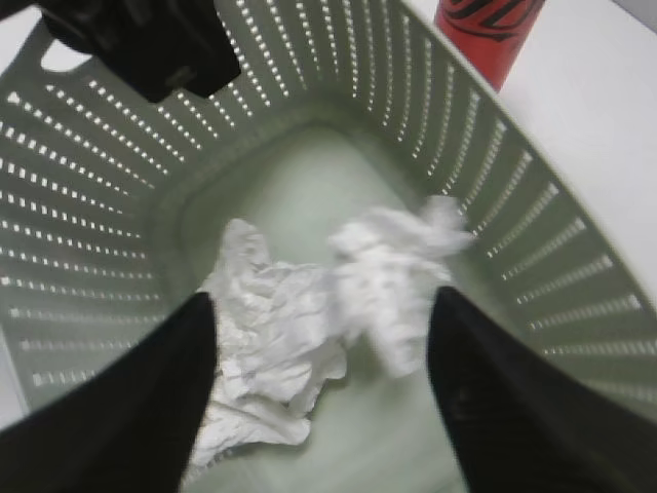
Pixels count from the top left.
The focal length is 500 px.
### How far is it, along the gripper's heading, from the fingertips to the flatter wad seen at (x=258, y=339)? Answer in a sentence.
Looking down the gripper's axis, the fingertips are behind the flatter wad seen at (x=258, y=339) by 5.0 in.

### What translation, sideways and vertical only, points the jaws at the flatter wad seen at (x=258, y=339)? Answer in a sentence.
Getting the TCP in line with the flatter wad seen at (x=258, y=339) takes 1.4 in left and 3.8 in down.

